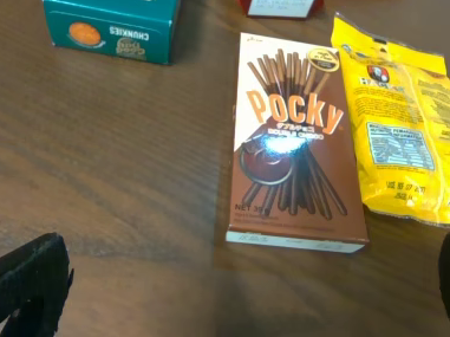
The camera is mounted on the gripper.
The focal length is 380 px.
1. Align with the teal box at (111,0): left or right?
Left
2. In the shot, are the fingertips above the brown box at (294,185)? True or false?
False
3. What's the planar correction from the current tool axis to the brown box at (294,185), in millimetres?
Right by 25 mm, then down by 50 mm
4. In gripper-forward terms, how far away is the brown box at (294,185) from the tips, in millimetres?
109 mm
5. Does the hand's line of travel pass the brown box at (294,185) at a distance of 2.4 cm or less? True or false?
False
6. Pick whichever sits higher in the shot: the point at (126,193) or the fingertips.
The point at (126,193)
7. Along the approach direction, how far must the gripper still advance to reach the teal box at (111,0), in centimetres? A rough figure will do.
18 cm
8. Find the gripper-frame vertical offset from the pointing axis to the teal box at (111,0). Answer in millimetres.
Up by 41 mm
